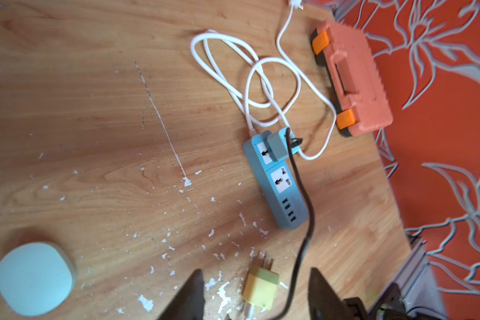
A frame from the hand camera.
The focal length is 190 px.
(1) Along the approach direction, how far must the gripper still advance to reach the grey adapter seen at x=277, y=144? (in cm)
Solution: Roughly 21.5cm
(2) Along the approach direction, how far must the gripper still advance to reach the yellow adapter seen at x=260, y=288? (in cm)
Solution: Roughly 10.9cm
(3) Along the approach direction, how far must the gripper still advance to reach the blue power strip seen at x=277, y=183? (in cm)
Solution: Roughly 21.5cm
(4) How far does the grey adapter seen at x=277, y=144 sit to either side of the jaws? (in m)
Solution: 0.034m right
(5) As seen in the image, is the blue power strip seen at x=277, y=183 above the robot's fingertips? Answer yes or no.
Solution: Yes
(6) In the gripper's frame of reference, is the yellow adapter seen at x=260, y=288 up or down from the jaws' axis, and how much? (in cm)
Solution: 17.6cm down
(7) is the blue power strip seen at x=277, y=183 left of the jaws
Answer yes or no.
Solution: No
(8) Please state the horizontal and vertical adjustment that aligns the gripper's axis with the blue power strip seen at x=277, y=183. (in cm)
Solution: 3.8cm right, then 8.0cm down
